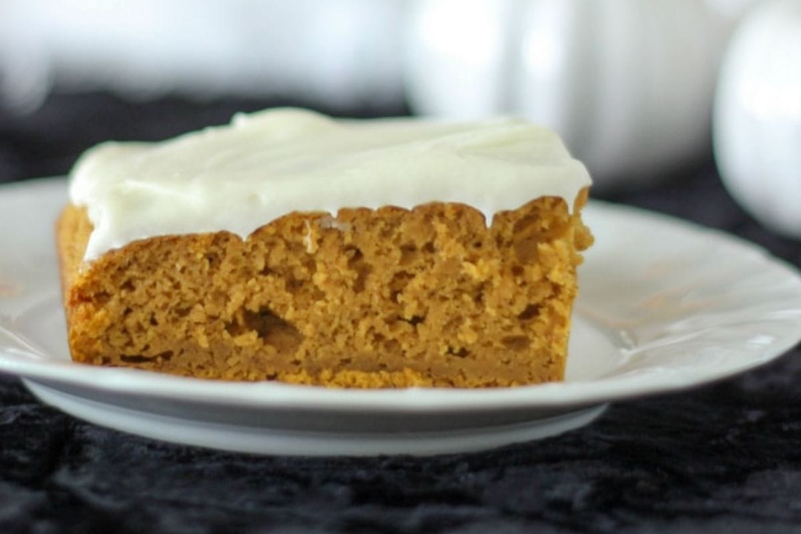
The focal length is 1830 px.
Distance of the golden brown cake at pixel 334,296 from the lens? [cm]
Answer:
About 29.3 cm from the camera.
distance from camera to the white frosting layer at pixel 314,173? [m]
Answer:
0.290 m.
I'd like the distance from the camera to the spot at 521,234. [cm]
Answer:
Roughly 29.1 cm.
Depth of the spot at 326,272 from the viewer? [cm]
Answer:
That's 29.1 cm.
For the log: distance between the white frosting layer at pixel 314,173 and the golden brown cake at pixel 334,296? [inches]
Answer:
Roughly 0.8 in.
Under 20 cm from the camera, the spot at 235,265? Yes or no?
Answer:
no
